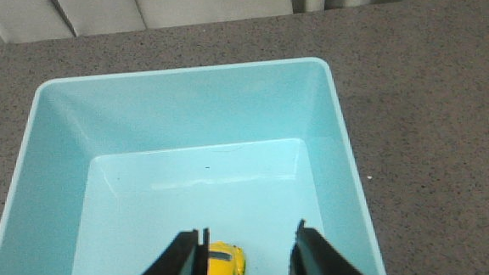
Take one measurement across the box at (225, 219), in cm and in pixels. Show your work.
Real size ≈ 23.7 cm
Edges: (2, 219), (369, 219)
Size in pixels = 369 - 2 = 367 px
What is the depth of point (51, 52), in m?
0.51
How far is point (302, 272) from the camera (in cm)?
10.6
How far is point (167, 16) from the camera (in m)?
0.52
